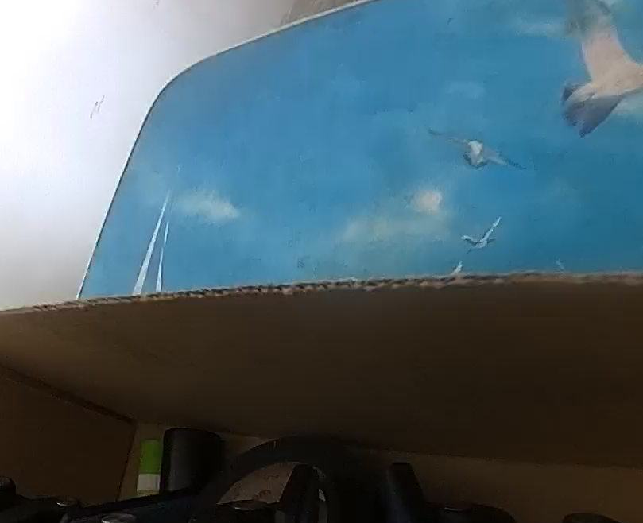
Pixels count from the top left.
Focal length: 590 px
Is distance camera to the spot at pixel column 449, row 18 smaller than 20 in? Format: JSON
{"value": true}

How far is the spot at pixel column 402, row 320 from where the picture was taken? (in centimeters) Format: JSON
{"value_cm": 8.1}

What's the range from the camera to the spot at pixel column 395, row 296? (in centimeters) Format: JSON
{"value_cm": 7.6}

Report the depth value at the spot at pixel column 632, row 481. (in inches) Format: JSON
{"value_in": 5.2}

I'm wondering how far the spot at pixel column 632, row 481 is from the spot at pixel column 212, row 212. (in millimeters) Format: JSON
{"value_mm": 216}

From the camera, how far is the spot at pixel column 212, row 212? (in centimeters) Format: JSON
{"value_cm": 28.2}

